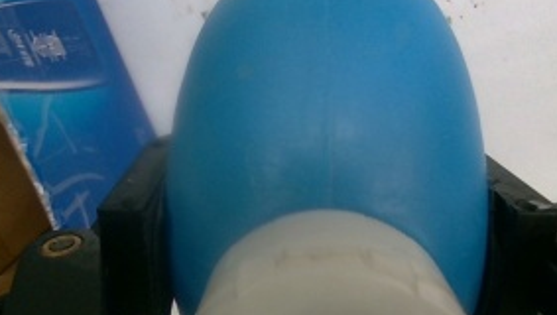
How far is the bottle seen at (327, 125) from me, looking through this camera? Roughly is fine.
0.07 metres

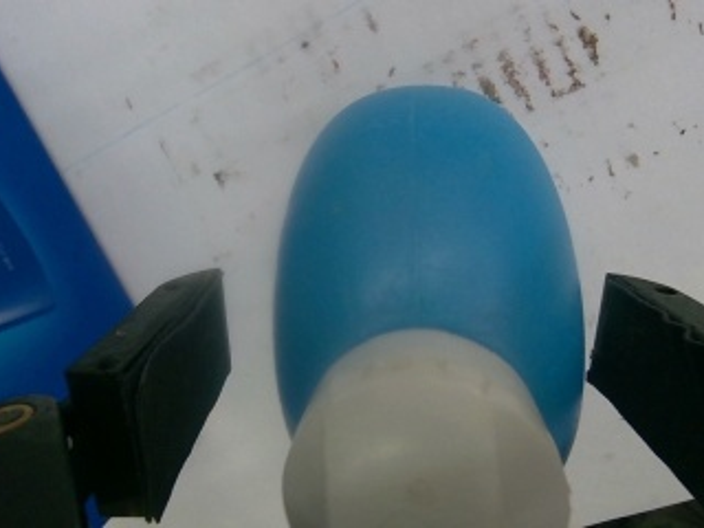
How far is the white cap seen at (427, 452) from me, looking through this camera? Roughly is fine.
0.04 metres

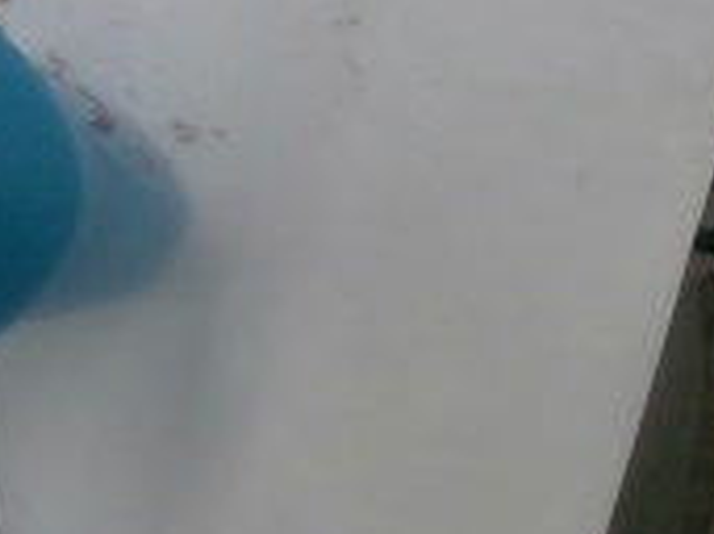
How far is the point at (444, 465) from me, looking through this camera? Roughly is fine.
0.29 metres

